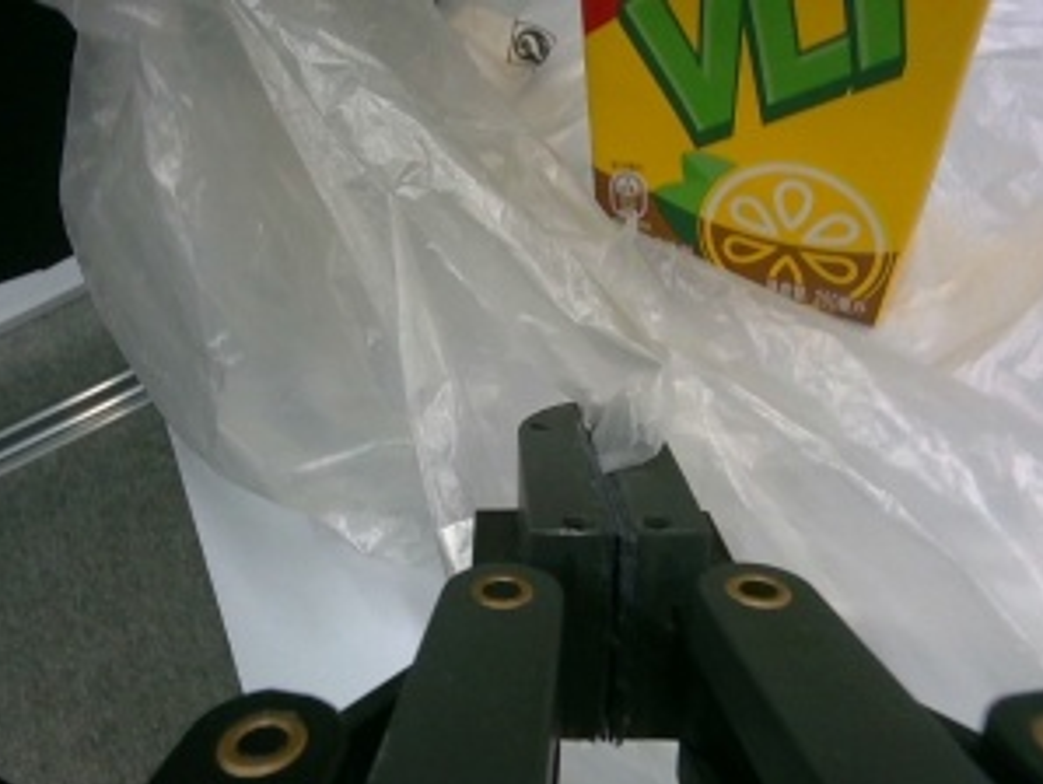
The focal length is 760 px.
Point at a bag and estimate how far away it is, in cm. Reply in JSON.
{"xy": [617, 435], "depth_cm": 9.9}
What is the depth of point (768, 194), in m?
0.143
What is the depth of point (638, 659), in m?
0.078
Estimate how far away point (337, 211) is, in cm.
14.1
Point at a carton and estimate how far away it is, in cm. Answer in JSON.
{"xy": [782, 159], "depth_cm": 13.6}
